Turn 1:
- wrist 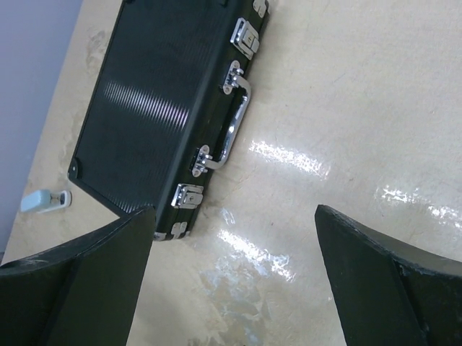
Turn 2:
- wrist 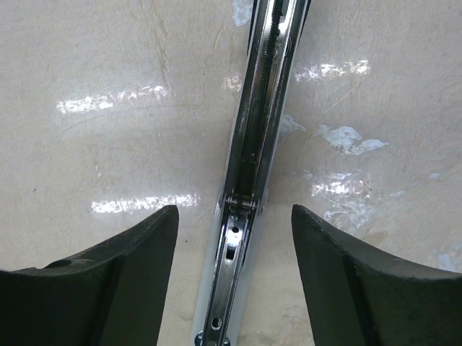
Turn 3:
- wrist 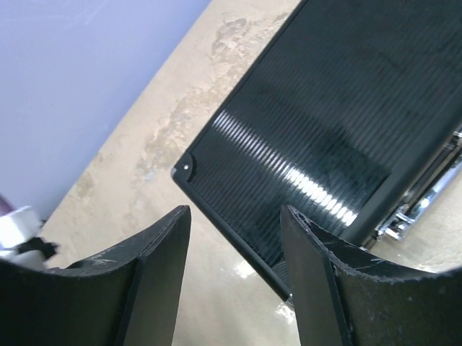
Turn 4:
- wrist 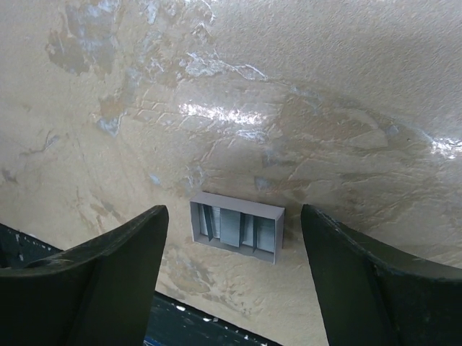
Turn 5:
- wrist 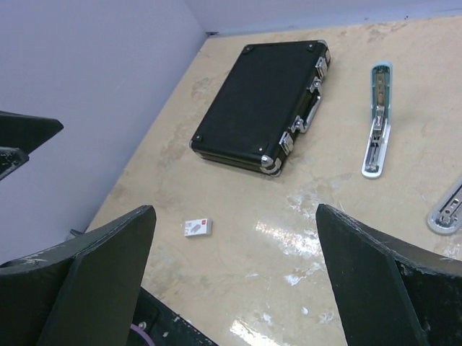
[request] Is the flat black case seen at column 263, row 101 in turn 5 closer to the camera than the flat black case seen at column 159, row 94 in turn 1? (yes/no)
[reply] no
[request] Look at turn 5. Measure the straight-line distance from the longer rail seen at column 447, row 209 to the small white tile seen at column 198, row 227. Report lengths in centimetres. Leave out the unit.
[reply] 40.1
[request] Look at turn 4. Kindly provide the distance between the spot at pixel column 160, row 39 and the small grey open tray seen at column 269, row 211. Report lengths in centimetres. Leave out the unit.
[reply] 10.8
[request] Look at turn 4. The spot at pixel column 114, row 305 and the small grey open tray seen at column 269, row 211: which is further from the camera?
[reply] small grey open tray seen at column 269, row 211
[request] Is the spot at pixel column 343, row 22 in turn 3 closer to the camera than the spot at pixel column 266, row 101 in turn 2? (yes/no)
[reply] no
